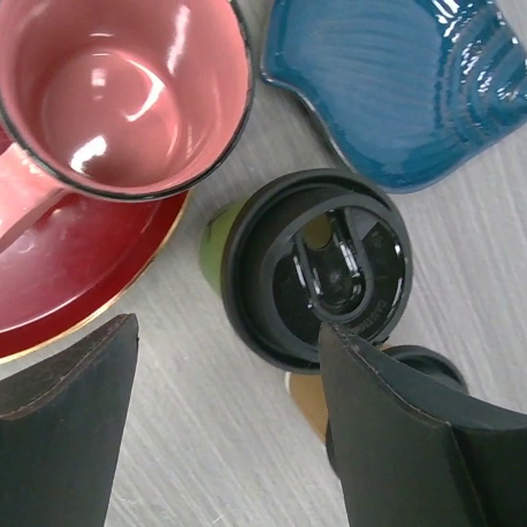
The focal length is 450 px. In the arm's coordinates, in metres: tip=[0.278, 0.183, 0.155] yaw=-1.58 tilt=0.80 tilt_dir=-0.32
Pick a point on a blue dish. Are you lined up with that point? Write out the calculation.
Blue dish: pixel (412, 85)
Spot straight below the gripper: (160, 278)
Gap right in the picture ≈ 0.166 m
Gap up in the picture ≈ 0.128 m
Picture right, in the arm's axes = (cos(yaw), sin(yaw)) = (cos(-1.58), sin(-1.58)) = (-0.009, -1.000)
Picture up, in the arm's axes = (-sin(yaw), cos(yaw)) = (1.000, -0.009)
Move = gap right × picture right + gap up × picture up = 0.166 × (-0.009, -1.000) + 0.128 × (1.000, -0.009) = (0.127, -0.167) m
Target = tip + move = (0.278, 0.183) + (0.127, -0.167) = (0.405, 0.016) m
Length of the move = √(0.127² + (-0.167)²) = 0.210 m
Lined up (within 0.02 m)? 0.210 ≥ 0.02, so no
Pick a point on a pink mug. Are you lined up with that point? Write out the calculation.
Pink mug: pixel (121, 97)
Spot straight below the gripper: (160, 278)
Gap right in the picture ≈ -0.023 m
Gap up in the picture ≈ 0.104 m
Picture right, in the arm's axes = (cos(yaw), sin(yaw)) = (cos(-1.58), sin(-1.58)) = (-0.009, -1.000)
Picture up, in the arm's axes = (-sin(yaw), cos(yaw)) = (1.000, -0.009)
Move = gap right × picture right + gap up × picture up = -0.023 × (-0.009, -1.000) + 0.104 × (1.000, -0.009) = (0.104, 0.022) m
Target = tip + move = (0.278, 0.183) + (0.104, 0.022) = (0.382, 0.205) m
Length of the move = √(0.104² + 0.022²) = 0.106 m
Lined up (within 0.02 m)? 0.106 ≥ 0.02, so no
